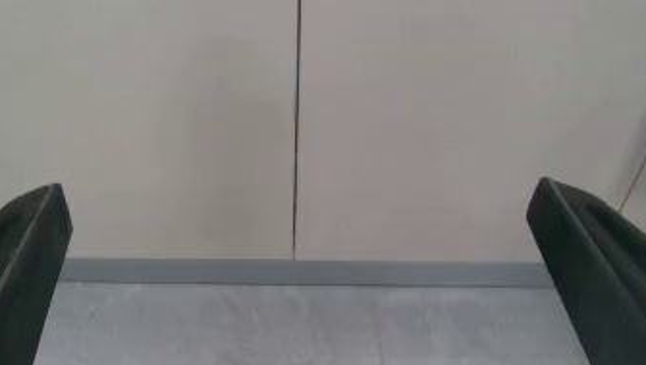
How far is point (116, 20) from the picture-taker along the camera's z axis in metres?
0.634

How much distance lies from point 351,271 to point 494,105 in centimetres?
38.2

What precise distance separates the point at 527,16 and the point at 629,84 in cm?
14.9

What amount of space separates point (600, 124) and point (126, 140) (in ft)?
1.783

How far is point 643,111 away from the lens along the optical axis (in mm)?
736

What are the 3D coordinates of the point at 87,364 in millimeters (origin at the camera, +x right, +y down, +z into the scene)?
(-350, 269, 888)

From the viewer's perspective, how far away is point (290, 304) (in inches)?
39.06

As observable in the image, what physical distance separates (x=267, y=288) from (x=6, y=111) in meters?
0.489

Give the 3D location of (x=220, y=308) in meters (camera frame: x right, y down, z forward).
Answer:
(-0.164, 0.199, 0.980)

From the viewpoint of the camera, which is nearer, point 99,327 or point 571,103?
point 571,103

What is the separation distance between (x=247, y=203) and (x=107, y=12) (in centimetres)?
29.7

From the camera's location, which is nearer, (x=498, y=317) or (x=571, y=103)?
(x=571, y=103)

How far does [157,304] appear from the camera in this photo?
3.219 ft

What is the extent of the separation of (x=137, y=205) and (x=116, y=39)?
0.795 feet

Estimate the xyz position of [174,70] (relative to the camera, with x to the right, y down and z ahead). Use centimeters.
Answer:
(-16.1, -12.0, 67.5)

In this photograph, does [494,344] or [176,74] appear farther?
[494,344]

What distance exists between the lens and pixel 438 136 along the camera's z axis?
2.464 feet

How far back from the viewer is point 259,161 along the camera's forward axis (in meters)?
0.766

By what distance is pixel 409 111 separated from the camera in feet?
2.382

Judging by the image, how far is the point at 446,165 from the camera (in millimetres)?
782

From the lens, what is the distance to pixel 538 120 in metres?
0.741
